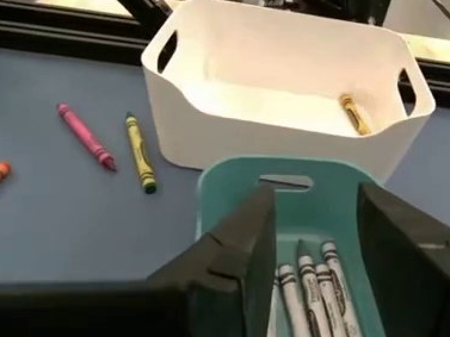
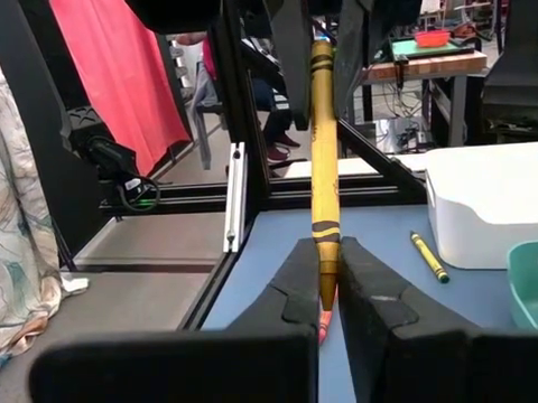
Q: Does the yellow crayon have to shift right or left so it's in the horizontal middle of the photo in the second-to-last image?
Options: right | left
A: right
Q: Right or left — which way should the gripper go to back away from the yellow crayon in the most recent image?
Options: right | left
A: left
